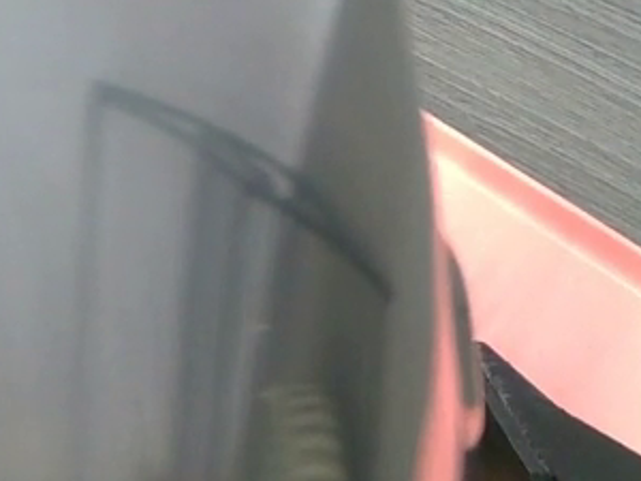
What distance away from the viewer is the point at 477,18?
326 mm

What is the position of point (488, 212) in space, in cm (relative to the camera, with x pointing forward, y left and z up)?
(29.1, -5.9, 1.0)

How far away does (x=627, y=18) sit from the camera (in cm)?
32.1

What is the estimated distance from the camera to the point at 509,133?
306mm

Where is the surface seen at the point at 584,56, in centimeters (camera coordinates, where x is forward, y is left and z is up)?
(31.6, -10.1, 7.0)

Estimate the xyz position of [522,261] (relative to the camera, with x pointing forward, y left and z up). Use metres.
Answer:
(0.284, -0.069, -0.007)

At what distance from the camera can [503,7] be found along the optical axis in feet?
1.07

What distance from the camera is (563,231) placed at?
0.28 m

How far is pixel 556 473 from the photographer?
8.5cm

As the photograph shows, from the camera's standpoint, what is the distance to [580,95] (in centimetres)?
31.0

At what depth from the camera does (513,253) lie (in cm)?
28.5

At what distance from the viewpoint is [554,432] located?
3.85 inches
